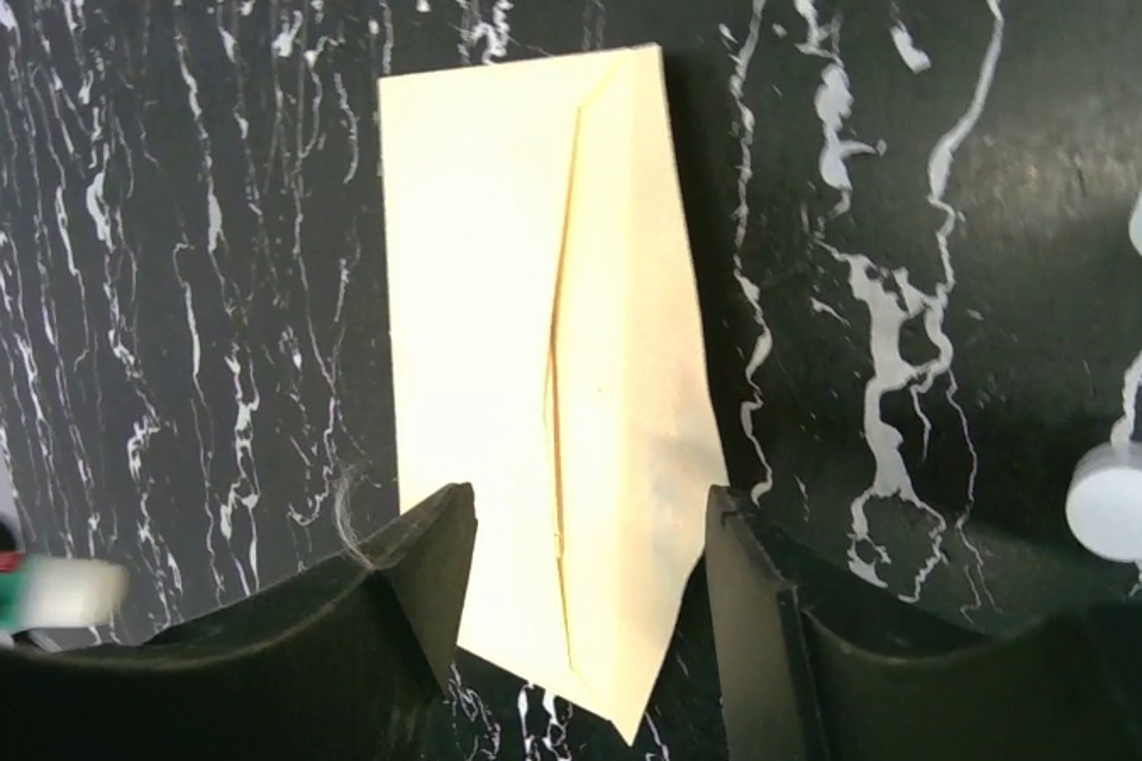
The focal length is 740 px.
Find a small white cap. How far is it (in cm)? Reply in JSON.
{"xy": [75, 588], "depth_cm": 18.8}
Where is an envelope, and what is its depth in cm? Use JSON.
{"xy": [549, 368], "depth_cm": 24.7}
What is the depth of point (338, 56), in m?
0.279
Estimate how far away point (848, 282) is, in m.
0.188
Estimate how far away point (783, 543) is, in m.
0.109
